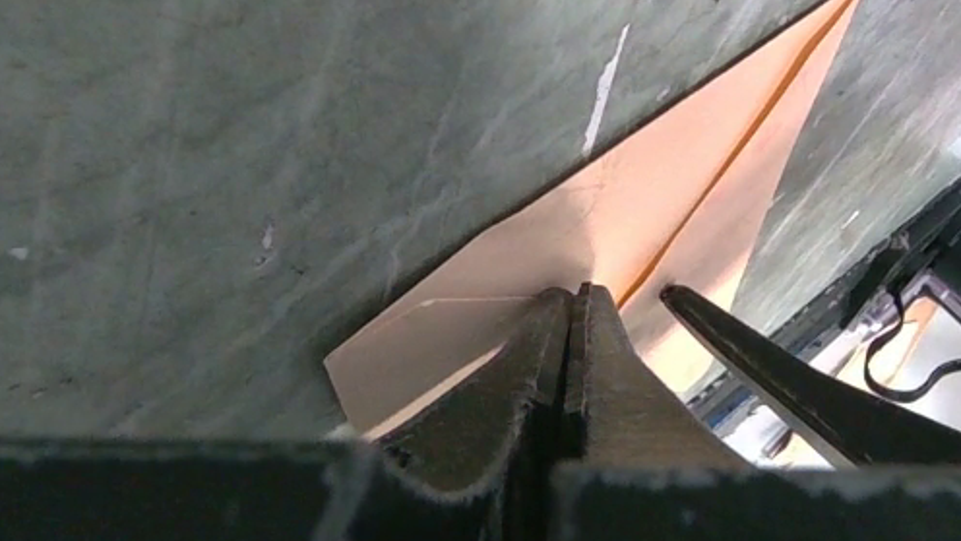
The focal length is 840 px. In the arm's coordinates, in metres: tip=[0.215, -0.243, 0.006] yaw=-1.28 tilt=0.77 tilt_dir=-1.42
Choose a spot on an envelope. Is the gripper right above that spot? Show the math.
Envelope: pixel (646, 223)
Where the gripper would land: (561, 287)
Offset right in the picture ~ 0.020 m
Offset up in the picture ~ 0.001 m
Picture right, in the arm's axes = (cos(yaw), sin(yaw)) = (cos(-1.28), sin(-1.28)) = (0.287, -0.958)
Picture up, in the arm's axes = (-sin(yaw), cos(yaw)) = (0.958, 0.287)
Move = offset right * picture right + offset up * picture up = 0.020 * (0.287, -0.958) + 0.001 * (0.958, 0.287) = (0.007, -0.019) m
Goal = tip + move = (0.215, -0.243) + (0.007, -0.019) = (0.222, -0.262) m
Distance to move = sqrt(0.007**2 + (-0.019)**2) = 0.02025 m
Lined up (within 0.02 m)? 0.02025 >= 0.02, so no
